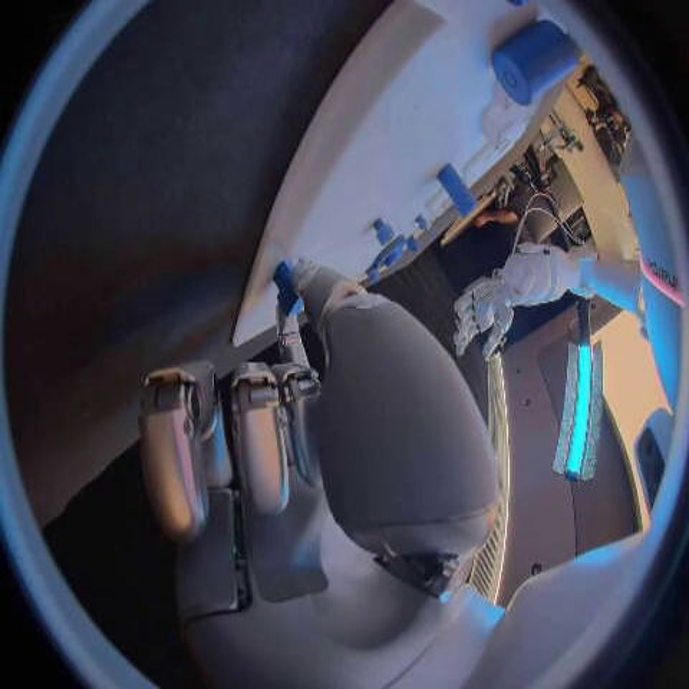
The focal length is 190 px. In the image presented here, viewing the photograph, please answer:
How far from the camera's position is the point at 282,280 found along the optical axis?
0.117 meters

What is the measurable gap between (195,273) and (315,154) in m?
0.075

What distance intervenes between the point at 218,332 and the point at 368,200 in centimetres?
14.0

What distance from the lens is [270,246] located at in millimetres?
98

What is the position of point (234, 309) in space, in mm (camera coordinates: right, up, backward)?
(-82, 21, -138)

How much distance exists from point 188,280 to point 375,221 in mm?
127

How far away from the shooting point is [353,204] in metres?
0.098

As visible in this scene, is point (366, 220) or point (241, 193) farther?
point (366, 220)

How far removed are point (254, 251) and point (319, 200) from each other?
1.98 inches

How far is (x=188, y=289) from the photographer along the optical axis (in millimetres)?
86

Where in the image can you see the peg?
[286,280]

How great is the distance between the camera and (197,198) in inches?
2.15

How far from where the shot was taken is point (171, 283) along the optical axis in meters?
0.074

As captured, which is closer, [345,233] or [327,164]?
[327,164]

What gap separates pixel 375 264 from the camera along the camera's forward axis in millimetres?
295

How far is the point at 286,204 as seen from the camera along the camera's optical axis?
0.081 metres

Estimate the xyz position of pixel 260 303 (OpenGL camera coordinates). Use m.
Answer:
(-0.062, 0.025, -0.144)

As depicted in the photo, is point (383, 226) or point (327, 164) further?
point (383, 226)
